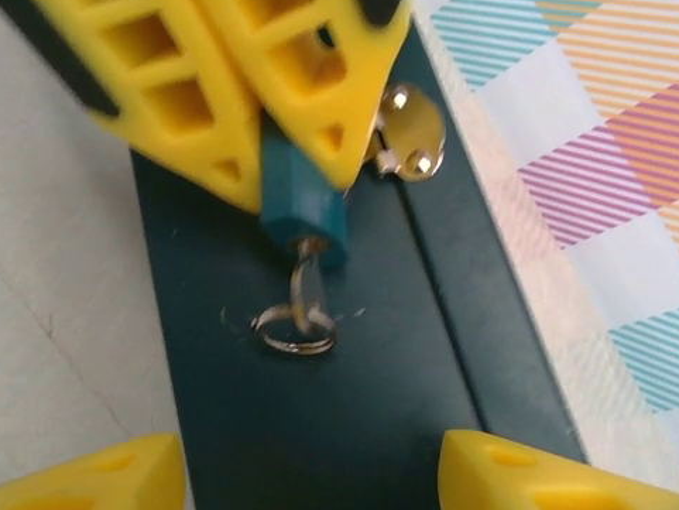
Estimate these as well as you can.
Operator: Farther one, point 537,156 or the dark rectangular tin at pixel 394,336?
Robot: It would be point 537,156.
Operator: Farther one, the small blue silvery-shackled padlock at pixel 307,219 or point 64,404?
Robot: It would be point 64,404.
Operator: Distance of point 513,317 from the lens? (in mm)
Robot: 108 mm from the camera.
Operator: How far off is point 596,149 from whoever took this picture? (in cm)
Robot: The depth is 50.3 cm.
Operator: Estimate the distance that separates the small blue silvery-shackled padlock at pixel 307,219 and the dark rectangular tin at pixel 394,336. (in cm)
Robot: That's roughly 3.0 cm.
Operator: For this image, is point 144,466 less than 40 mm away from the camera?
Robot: no
